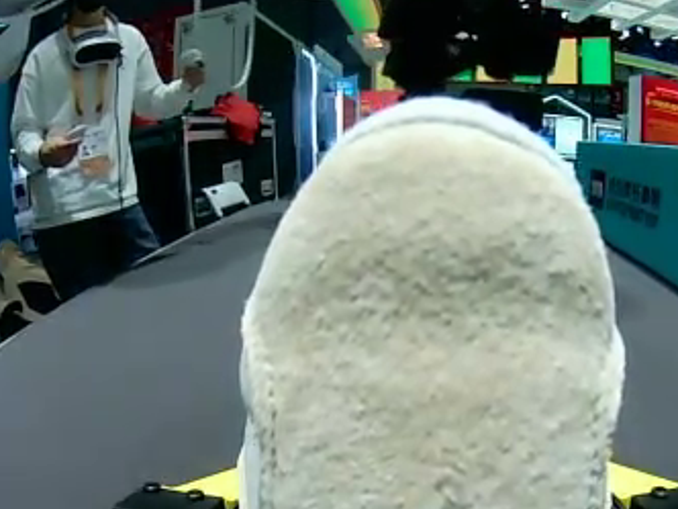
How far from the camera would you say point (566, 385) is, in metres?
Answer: 0.057 metres.
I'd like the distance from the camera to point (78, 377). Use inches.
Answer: 9.7 inches.
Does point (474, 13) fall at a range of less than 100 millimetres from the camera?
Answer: No.
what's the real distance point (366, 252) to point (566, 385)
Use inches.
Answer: 1.5 inches.
